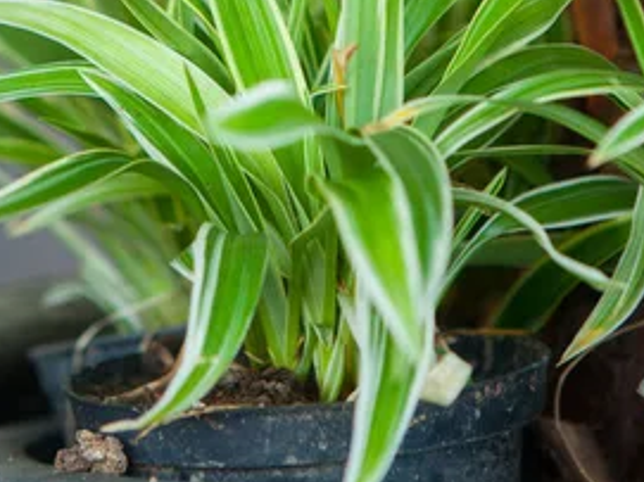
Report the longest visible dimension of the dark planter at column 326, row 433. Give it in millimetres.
124 millimetres
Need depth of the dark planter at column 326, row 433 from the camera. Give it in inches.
27.8 inches
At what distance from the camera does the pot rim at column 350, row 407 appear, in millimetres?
710 millimetres
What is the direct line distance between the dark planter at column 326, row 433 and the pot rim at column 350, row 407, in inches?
0.4 inches
